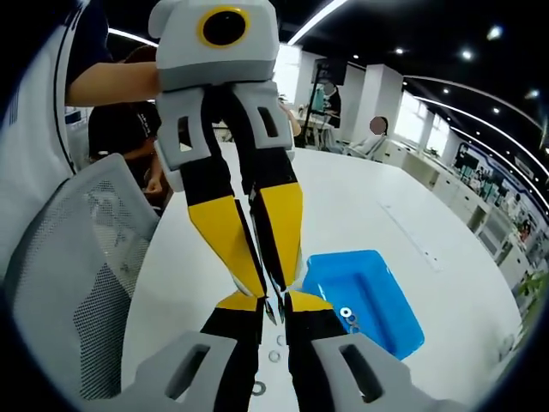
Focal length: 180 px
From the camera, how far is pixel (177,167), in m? Around 0.08 meters
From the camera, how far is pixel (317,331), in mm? Around 63 millimeters
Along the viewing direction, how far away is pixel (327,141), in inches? Around 92 inches
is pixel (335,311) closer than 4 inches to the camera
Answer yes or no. No
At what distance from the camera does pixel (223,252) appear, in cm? Around 7 centimeters
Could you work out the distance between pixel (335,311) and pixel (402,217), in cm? Around 41 centimeters
